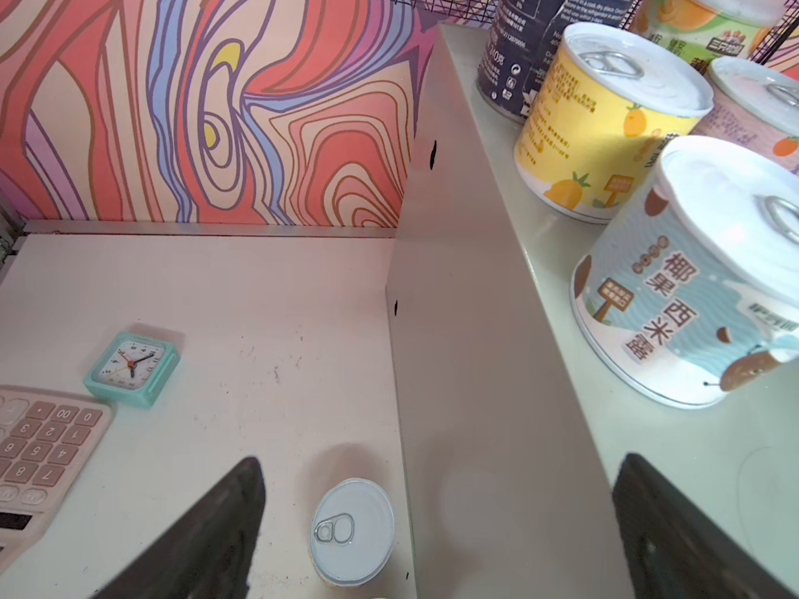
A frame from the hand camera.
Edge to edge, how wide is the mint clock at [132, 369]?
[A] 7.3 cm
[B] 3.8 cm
A

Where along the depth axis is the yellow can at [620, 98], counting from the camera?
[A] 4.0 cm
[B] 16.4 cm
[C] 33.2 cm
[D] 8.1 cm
B

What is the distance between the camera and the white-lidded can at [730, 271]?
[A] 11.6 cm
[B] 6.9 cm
A

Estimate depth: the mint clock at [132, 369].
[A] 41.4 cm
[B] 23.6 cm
A

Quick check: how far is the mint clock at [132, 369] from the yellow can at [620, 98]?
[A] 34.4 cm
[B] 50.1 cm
B

